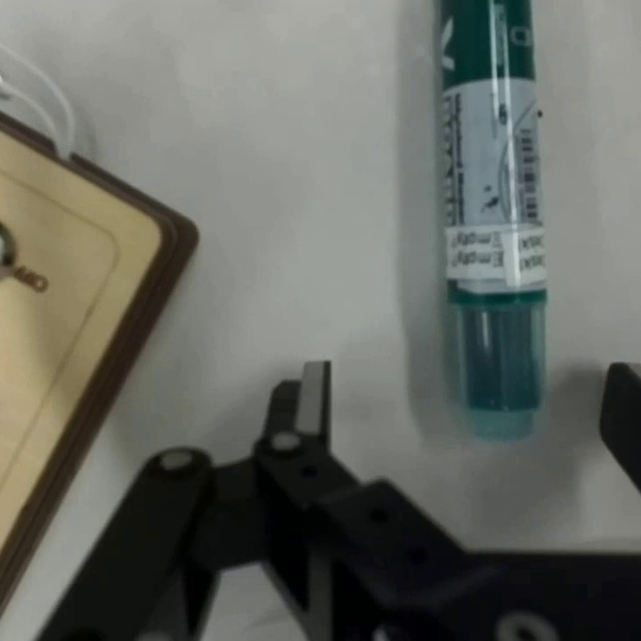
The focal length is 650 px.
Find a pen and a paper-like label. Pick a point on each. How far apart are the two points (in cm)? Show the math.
Pen: at (489, 45), depth ≈ 14.3 cm
Paper-like label: at (478, 160), depth ≈ 14.6 cm
Offset across the image ≈ 2.4 cm
Depth offset = 14.6 − 14.3 = 0.3 cm
Straight-line distance = √(offset across the image² + depth offset²) = √(2.4² + 0.3²) = 2.4 cm
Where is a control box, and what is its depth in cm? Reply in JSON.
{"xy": [25, 373], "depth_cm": 14.8}
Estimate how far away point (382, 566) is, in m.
0.085
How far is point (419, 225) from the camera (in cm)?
16.8
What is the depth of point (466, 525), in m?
0.179
